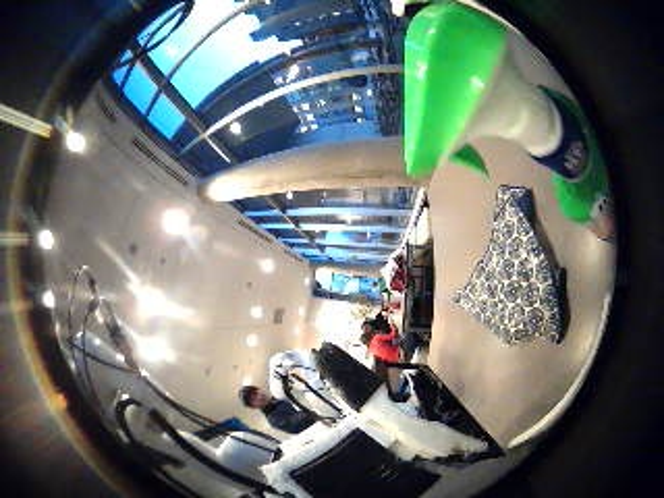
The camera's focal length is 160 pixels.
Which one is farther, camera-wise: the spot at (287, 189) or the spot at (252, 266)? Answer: the spot at (252, 266)
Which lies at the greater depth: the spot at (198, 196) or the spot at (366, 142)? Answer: the spot at (198, 196)
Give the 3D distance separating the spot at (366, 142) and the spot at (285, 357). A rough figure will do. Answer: 6 ft
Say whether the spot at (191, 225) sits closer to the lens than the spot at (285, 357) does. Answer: no
